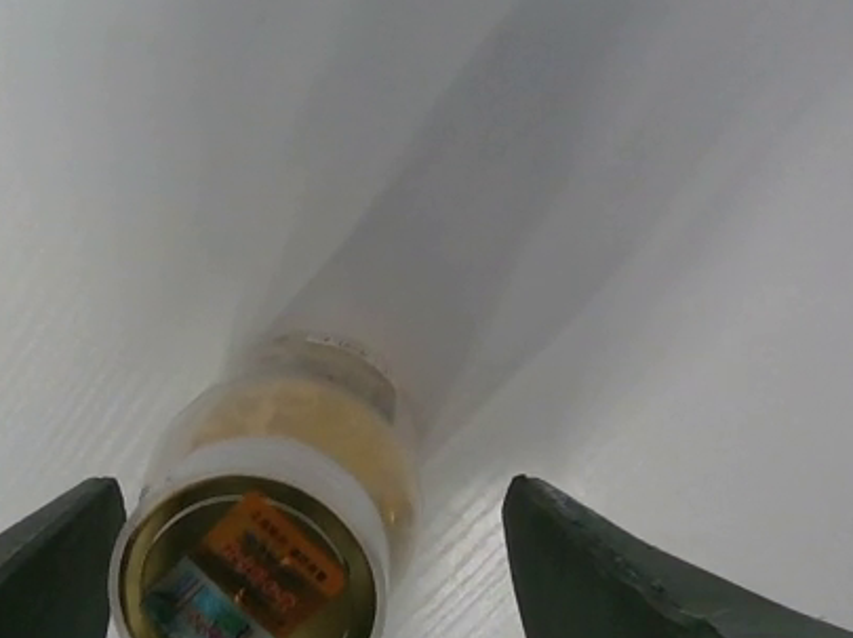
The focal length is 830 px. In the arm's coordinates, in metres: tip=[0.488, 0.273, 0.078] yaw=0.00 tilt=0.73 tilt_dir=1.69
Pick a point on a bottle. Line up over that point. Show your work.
Bottle: at (264, 544)
Going straight down, the gripper lands at: (312, 493)
Error right in the image ≈ -0.003 m
Error up in the image ≈ 0.003 m
Image right, in the arm's axes = (cos(yaw), sin(yaw)) = (cos(0.00), sin(0.00)) = (1.000, 0.000)
Image up, in the arm's axes = (-sin(yaw), cos(yaw)) = (0.000, 1.000)
Move = error right · image right + error up · image up = -0.003 · (1.000, 0.000) + 0.003 · (0.000, 1.000) = (-0.003, 0.003) m
Goal = tip + move = (0.488, 0.273) + (-0.003, 0.003) = (0.485, 0.276) m
Length of the move = √((-0.003)² + 0.003²) = 0.004 m
Lined up before moving (within 0.02 m)? 0.004 < 0.02, so yes
